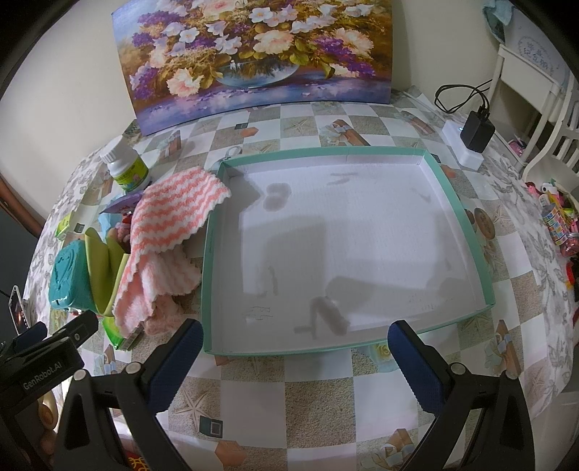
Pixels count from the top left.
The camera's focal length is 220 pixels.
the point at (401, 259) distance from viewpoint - 0.216 meters
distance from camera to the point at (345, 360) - 0.181 meters
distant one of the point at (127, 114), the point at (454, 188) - The point at (127, 114)
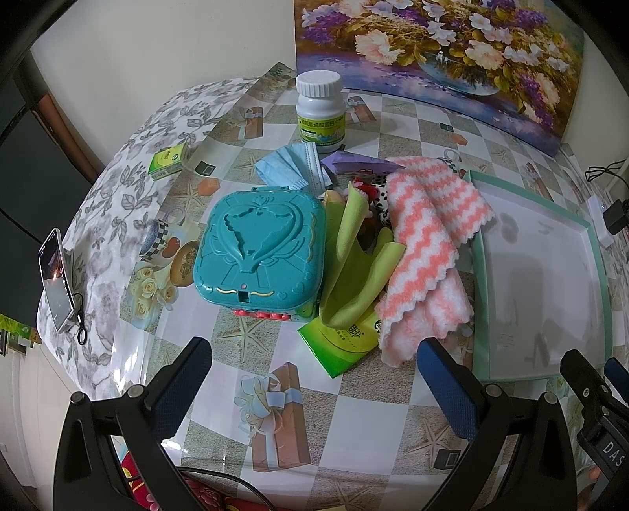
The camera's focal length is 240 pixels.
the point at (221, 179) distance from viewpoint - 0.273 meters
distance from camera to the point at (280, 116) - 0.330 meters
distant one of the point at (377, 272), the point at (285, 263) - The point at (377, 272)
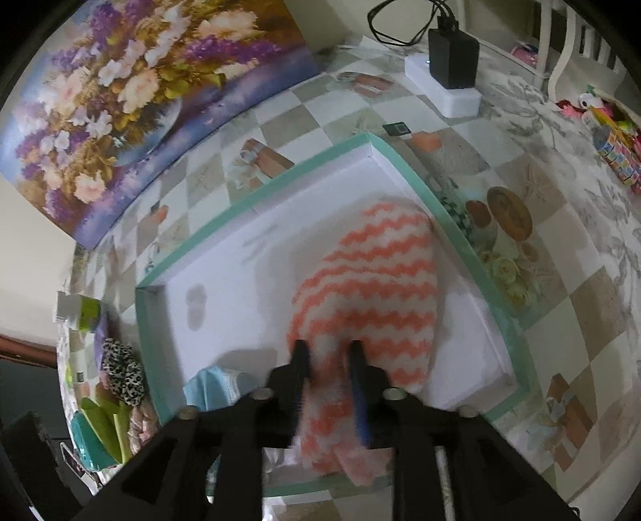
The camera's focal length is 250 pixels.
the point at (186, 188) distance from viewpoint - 0.276 meters
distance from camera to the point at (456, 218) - 0.171 meters
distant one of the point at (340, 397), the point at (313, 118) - The point at (313, 118)
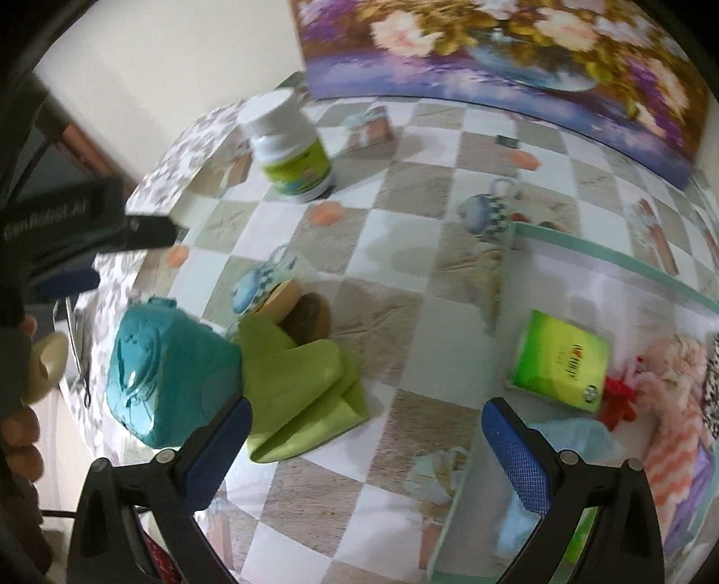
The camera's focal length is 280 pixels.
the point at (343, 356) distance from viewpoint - 0.164 meters
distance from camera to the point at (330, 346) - 0.161 meters
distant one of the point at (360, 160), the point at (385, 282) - The point at (360, 160)
